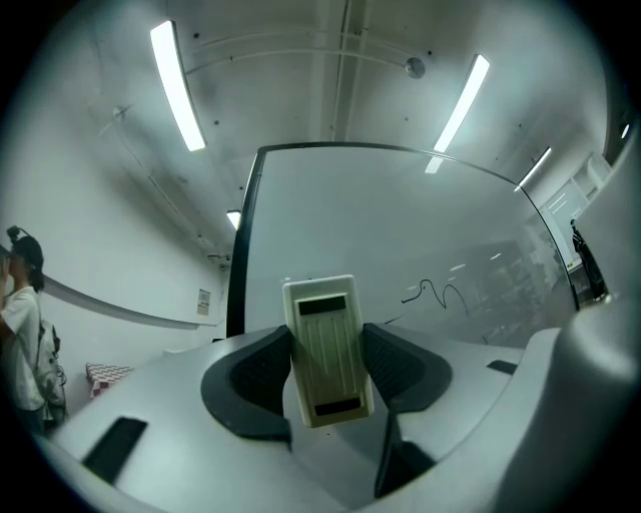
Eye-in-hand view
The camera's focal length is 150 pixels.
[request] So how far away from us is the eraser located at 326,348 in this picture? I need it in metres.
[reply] Estimated at 0.091 m.
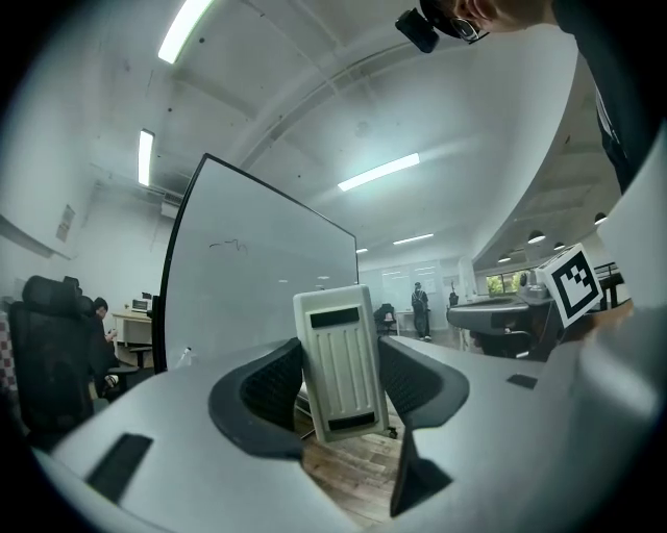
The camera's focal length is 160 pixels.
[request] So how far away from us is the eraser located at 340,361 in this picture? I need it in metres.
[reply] Estimated at 0.091 m.
